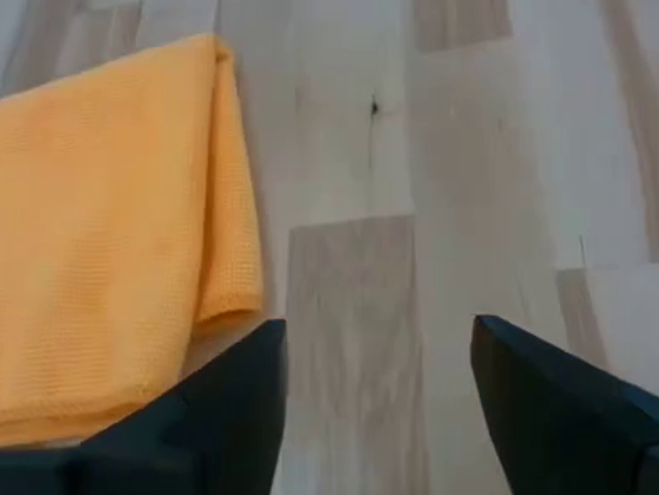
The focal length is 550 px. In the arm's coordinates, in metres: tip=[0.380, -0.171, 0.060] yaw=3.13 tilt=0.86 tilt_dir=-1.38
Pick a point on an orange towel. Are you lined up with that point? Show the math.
Orange towel: pixel (41, 235)
Where the gripper would land if it went straight down: (409, 407)
Gap right in the image ≈ -0.138 m
Gap up in the image ≈ 0.069 m
Image right, in the arm's axes = (cos(yaw), sin(yaw)) = (cos(3.13), sin(3.13)) = (-1.000, 0.012)
Image up, in the arm's axes = (-sin(yaw), cos(yaw)) = (-0.012, -1.000)
Move = gap right · image right + gap up · image up = -0.138 · (-1.000, 0.012) + 0.069 · (-0.012, -1.000) = (0.137, -0.071) m
Goal = tip + move = (0.380, -0.171) + (0.137, -0.071) = (0.517, -0.242) m
Length of the move = √(0.137² + (-0.071)²) = 0.154 m
Lined up (within 0.02 m)? 0.154 ≥ 0.02, so no
